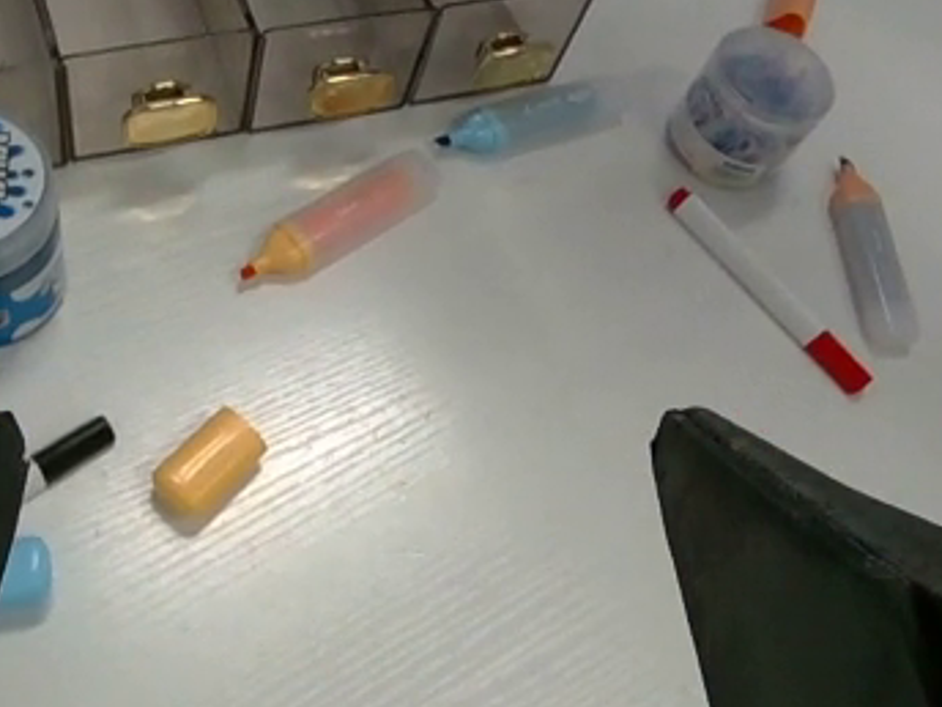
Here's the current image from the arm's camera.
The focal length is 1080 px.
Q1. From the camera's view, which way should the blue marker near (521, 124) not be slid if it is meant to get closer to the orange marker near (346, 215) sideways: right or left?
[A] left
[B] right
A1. B

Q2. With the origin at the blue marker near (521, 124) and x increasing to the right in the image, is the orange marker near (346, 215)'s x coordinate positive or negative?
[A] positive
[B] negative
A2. B

